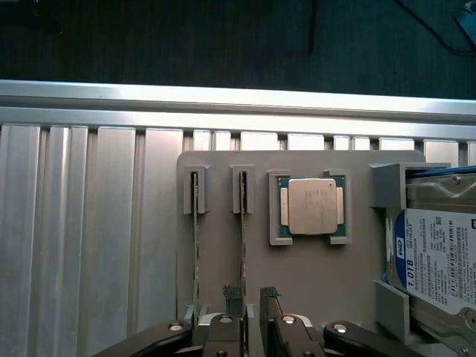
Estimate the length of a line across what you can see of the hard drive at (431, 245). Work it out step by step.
Actual span ≈ 10.5 cm
Edges: (431, 170), (431, 335)
Apparent span = 335 − 170 = 165 px
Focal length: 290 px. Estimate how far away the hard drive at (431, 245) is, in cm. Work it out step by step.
Depth = focal length × actual span / apparent span = 290 × 10.5 / 165 = 18.5 cm
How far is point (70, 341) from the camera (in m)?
0.24
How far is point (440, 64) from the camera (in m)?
1.17
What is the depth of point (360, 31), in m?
1.16
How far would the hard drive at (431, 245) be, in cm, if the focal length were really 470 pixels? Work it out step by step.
Depth = focal length × actual span / apparent span = 470 × 10.5 / 165 = 29.9 cm
